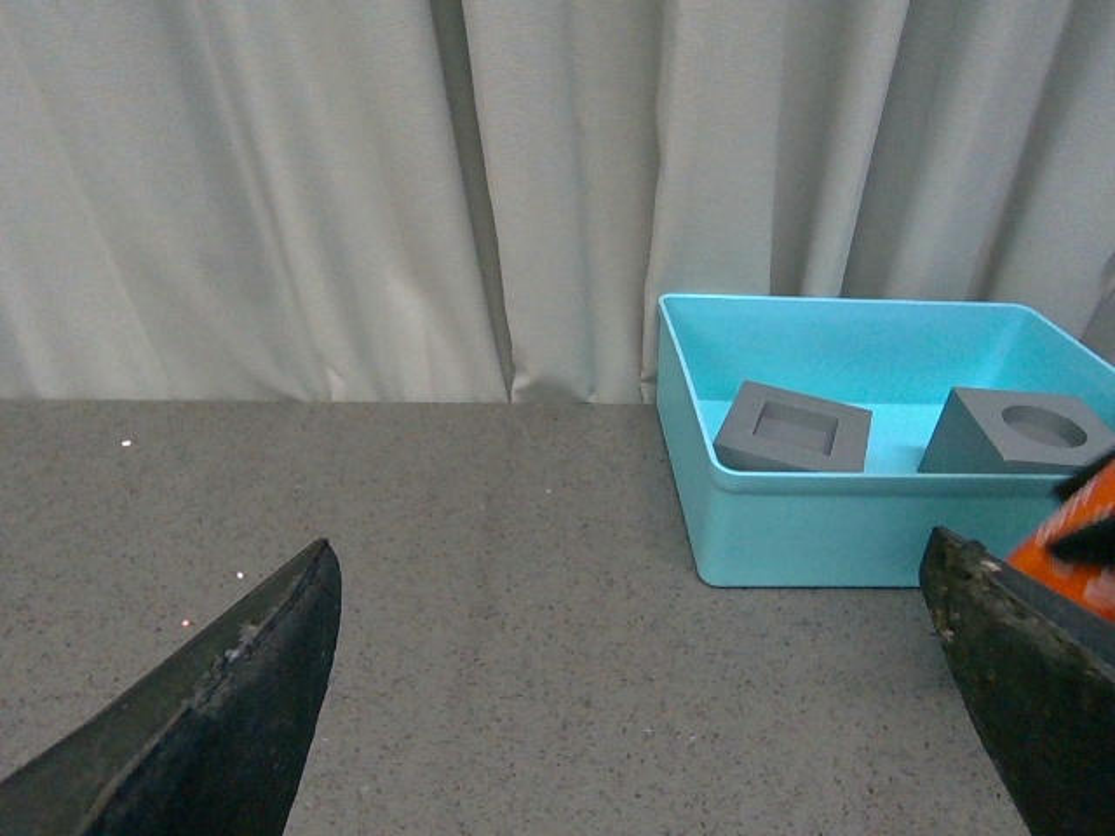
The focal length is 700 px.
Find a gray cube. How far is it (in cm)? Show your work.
Position in the image: (776, 427)
Edges: (724, 421), (864, 449)
Size in the image = sqrt((864 - 724)^2 + (449 - 421)^2) = 143 px
Physical size ≈ 8.8 cm
Depth = focal length * physical size / size in the image = 700 * 8.8 / 143 = 43.1 cm
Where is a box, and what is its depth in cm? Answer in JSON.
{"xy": [814, 526], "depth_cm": 40.9}
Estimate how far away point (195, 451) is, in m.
0.558
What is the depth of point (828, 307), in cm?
58.7
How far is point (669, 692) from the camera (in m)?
0.385
